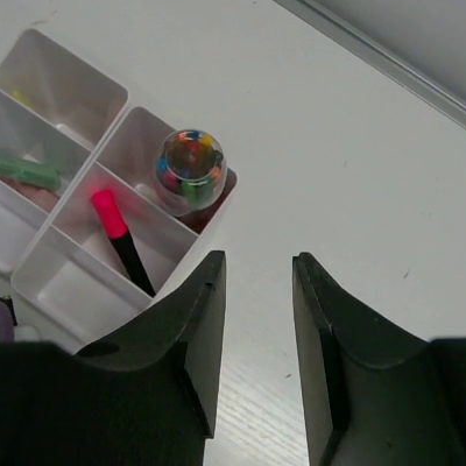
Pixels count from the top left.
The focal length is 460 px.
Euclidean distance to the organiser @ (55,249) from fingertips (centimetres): 27.1
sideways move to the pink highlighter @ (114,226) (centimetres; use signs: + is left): 11.4
